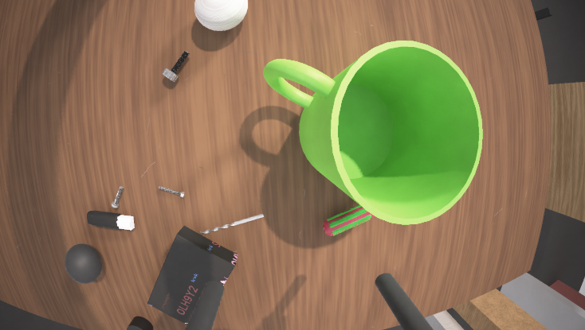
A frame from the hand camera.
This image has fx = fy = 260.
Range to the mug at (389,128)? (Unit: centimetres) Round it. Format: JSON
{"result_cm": 21}
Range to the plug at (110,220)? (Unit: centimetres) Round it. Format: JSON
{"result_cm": 19}
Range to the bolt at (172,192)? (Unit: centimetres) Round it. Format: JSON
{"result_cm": 20}
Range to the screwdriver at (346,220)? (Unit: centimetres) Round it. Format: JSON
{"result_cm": 21}
